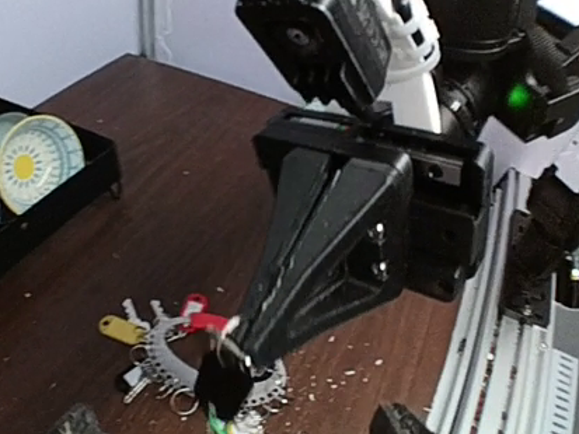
<question>Does the direction the gripper faces take it within 2.7 cm of the black tag at pixel <223, 387>?</question>
<answer>No</answer>
<question>Is the black tag at pixel <223, 387> beyond where the jaws end up after a 6 cm advance along their pointing direction?</question>
<answer>No</answer>
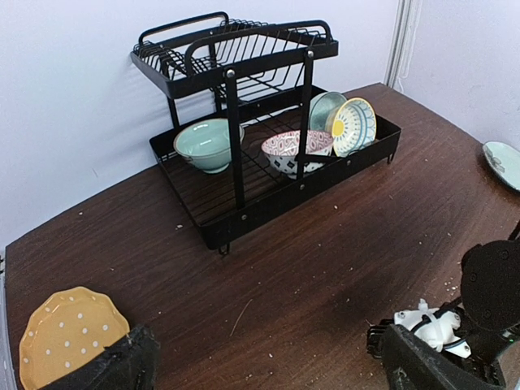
<question>Is the yellow dotted plate at pixel <78, 321> beyond where the jaws end up after a 9 cm advance along their pointing direction?</question>
<answer>Yes</answer>
